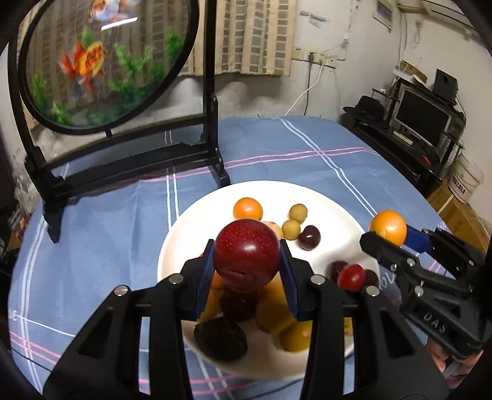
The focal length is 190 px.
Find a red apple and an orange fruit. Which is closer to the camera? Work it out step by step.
Red apple: at (246, 247), depth ≈ 9.2 cm
Orange fruit: at (246, 207), depth ≈ 23.7 cm
Depths: 9.2 < 23.7
Answer: red apple
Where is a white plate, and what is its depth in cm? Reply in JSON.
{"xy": [200, 224], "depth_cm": 23.4}
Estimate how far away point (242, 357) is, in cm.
12.0
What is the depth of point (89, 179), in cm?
24.9
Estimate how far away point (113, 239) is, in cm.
21.3
